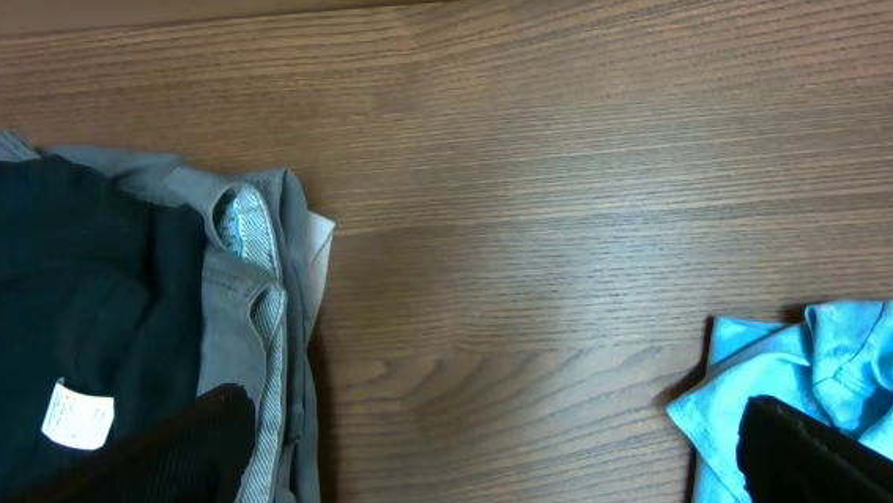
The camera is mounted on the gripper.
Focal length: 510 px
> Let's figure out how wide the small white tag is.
3.2 centimetres
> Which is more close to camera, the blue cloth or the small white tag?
the small white tag
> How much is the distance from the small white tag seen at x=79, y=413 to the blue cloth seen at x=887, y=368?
45.3 centimetres
